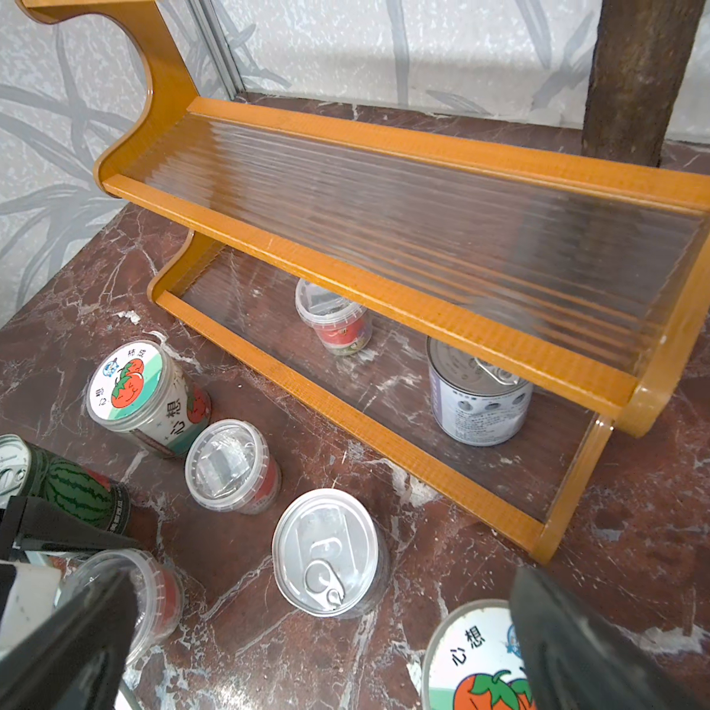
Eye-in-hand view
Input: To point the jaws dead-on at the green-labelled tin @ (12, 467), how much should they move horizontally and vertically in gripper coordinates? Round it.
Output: Left by 24cm; down by 12cm.
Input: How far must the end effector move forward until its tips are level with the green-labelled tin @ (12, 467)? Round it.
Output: 18cm.
